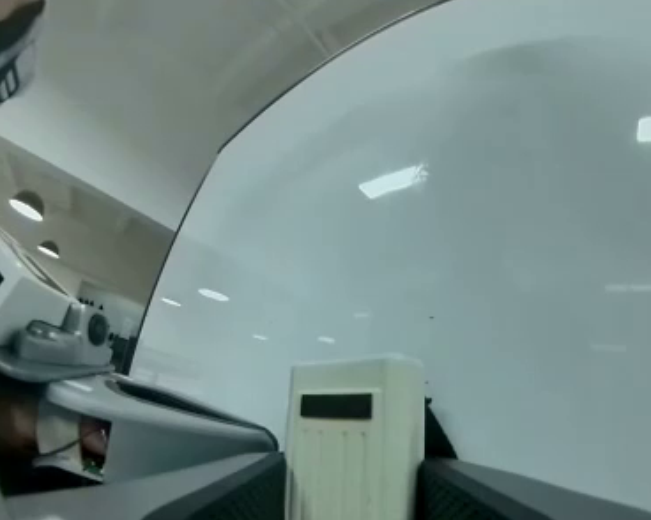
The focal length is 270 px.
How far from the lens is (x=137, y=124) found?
2.37 m

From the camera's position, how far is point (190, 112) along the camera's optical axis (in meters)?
2.66

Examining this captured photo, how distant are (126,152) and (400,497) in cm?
323.9

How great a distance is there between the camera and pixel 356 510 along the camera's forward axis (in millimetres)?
60

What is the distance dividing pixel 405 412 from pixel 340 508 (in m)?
0.04

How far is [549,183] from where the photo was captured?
5.08 inches

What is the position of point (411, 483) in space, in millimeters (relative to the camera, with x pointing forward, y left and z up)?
(62, -27, -70)

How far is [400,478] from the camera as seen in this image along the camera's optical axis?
0.06 meters

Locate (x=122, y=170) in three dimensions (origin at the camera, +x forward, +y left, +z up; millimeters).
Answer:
(2325, 1949, 945)

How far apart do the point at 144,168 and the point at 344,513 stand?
319.9cm

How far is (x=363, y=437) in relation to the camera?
72 mm

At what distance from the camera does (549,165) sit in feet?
0.44

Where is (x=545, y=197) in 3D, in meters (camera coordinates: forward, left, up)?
(0.128, -0.124, 0.043)

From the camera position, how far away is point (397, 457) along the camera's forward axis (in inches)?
2.54

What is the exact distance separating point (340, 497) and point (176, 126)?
3.36m

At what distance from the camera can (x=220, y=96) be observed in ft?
8.95
